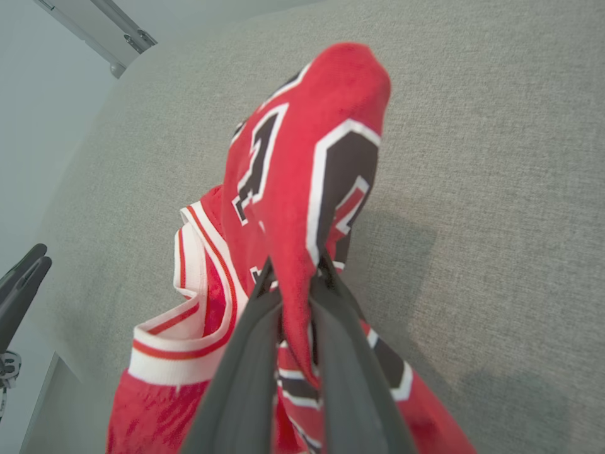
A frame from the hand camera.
- What's the camera's distance to the surface at (510,206)? A rough figure will do.
- 17 centimetres
- What's the camera's distance to the surface at (409,149)? A rough figure will do.
- 21 centimetres
- What's the camera's distance to the surface at (381,48)? A rough figure will do.
- 26 centimetres
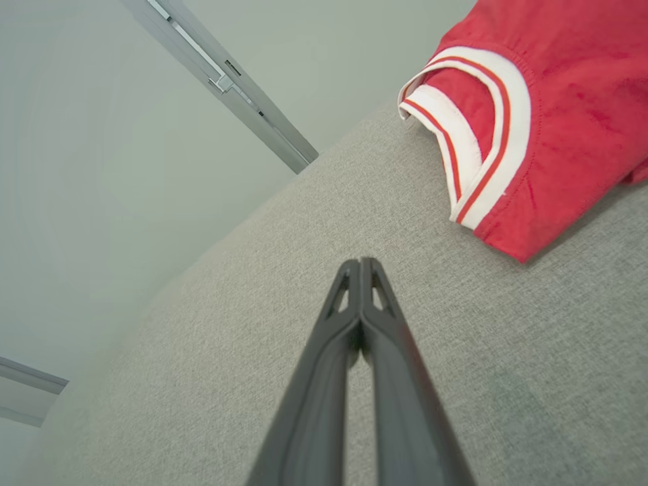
- What's the camera's distance to the surface at (568,79)? A rough figure will do.
- 15 centimetres
- What's the camera's distance to the surface at (229,401)? A rough figure will do.
- 24 centimetres
- What's the camera's distance to the surface at (582,84)? A rough figure will do.
- 15 centimetres
